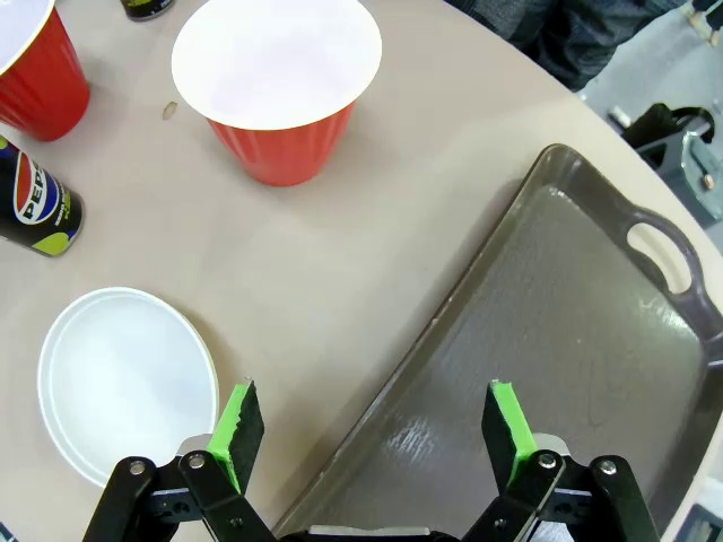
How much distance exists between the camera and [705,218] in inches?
38.98

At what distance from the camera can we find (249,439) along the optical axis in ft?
0.376

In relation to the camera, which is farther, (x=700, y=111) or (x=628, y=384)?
(x=700, y=111)

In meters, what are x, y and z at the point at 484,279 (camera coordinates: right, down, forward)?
(0.078, 0.000, 0.266)

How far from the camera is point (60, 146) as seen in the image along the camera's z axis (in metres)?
0.244

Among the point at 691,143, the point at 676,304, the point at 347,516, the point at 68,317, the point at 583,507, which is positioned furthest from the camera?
the point at 691,143

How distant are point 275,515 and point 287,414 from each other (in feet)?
0.227

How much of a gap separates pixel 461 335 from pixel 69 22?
45.0cm

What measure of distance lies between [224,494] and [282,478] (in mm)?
173

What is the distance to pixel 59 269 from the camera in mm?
232

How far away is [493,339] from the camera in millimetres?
261

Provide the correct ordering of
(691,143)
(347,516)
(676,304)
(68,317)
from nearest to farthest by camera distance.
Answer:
(68,317)
(347,516)
(676,304)
(691,143)

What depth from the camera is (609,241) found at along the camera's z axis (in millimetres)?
288

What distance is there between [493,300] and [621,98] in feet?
5.676

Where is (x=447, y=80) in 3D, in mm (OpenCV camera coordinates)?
(64, -157, 293)

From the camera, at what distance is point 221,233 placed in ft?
0.828

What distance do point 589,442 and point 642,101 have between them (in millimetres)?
1841

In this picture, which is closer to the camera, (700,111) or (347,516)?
(347,516)

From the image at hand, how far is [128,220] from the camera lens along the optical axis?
0.802ft

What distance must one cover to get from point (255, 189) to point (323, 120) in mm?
105

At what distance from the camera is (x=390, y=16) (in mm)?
298

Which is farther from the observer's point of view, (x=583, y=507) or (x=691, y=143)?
(x=691, y=143)

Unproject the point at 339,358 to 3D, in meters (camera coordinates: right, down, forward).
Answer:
(-0.017, 0.048, 0.250)
